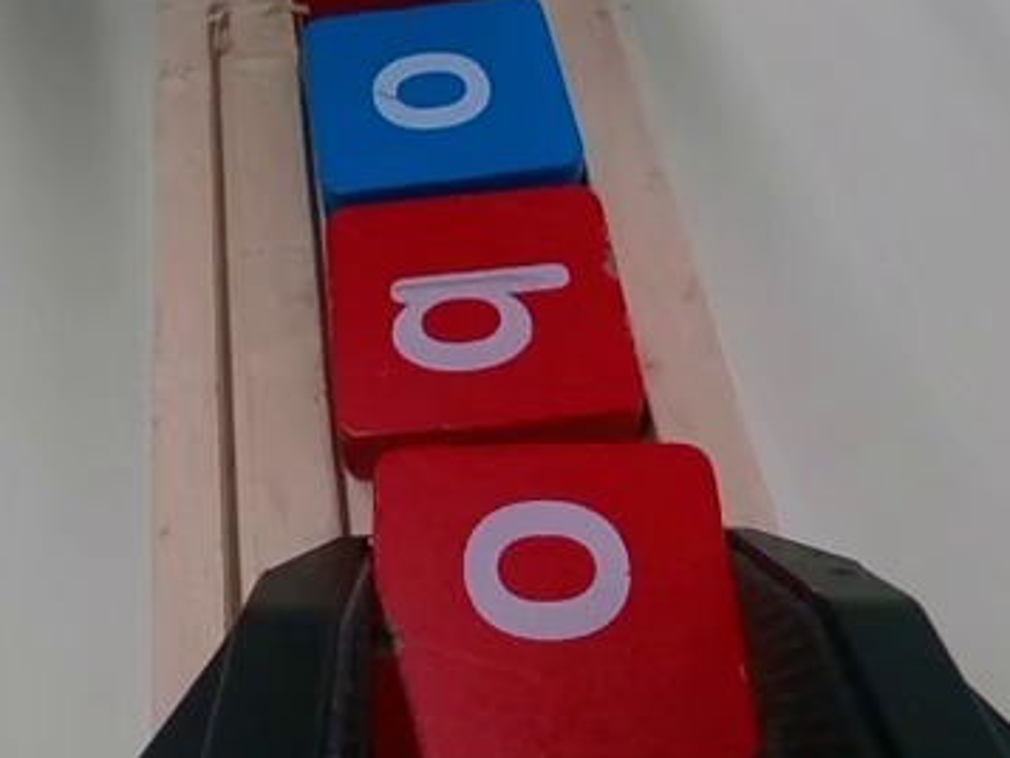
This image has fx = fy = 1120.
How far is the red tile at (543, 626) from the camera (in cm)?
9.0
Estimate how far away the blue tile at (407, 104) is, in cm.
13.1
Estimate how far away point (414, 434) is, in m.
0.103
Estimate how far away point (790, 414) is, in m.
0.127
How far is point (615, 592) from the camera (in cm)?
9.2
